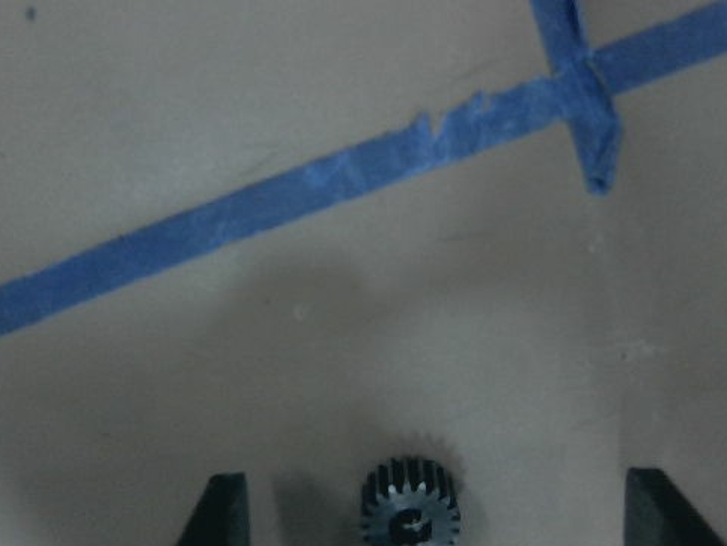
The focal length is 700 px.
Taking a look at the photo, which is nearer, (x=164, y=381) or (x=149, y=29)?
(x=149, y=29)

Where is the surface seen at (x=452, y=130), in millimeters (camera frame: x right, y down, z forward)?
(18, -28, 138)

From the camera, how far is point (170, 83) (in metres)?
0.135

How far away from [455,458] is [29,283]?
10.3 cm

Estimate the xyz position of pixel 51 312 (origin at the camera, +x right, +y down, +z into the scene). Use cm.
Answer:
(-6.7, 0.8, 15.5)

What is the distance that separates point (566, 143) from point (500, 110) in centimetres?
1.5

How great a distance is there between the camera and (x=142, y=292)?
153mm

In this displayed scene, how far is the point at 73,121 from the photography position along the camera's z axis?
13.9cm

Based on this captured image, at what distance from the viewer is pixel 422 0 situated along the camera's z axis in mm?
128

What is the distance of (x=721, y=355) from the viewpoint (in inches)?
6.16

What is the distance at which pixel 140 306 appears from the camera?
15.4 centimetres

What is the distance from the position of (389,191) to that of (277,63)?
0.109ft

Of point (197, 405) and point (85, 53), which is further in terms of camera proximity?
point (197, 405)

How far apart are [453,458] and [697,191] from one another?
0.265 feet

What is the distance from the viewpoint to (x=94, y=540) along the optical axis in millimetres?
179

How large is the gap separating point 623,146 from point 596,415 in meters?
0.063

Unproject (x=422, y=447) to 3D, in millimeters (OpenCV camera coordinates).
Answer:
(14, 41, 166)

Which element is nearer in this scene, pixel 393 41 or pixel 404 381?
pixel 393 41

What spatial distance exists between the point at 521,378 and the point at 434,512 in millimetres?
39

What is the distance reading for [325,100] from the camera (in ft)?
0.445

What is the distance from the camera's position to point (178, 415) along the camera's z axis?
16.4 centimetres
